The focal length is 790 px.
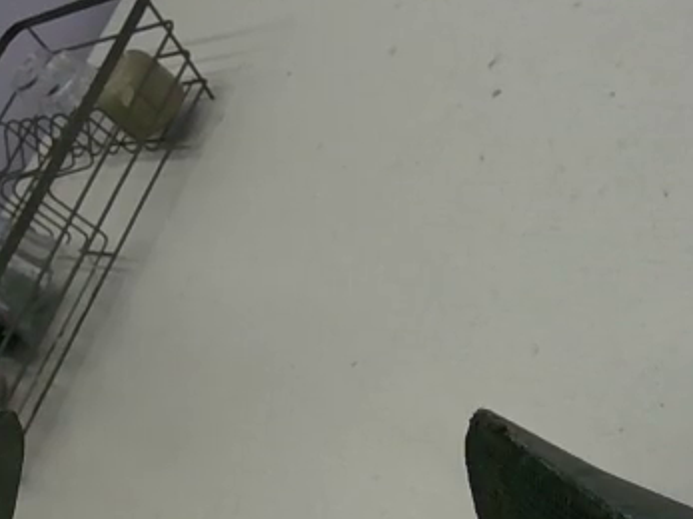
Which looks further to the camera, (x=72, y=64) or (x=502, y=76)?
(x=72, y=64)

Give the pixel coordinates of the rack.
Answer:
(2, 46)

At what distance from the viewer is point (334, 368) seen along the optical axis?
17.32 inches

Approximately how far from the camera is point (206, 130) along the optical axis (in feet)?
2.14

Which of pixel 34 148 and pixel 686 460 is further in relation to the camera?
pixel 34 148

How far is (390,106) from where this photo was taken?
53.0 centimetres

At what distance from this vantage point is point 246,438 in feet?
1.47

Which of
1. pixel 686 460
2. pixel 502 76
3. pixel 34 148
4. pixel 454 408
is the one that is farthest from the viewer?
pixel 34 148

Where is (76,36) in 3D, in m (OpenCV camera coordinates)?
(-0.323, -0.267, 0.923)

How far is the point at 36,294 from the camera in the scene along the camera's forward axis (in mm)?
631

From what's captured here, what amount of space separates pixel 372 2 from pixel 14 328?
37.7cm

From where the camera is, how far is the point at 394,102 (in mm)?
530

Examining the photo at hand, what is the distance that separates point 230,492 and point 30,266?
0.29 meters

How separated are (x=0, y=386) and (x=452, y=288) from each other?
0.39 meters

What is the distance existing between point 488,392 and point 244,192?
267 mm

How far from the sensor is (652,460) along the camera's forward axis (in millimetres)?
323

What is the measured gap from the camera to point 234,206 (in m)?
0.57

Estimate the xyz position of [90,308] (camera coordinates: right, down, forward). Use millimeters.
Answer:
(-207, 39, 617)
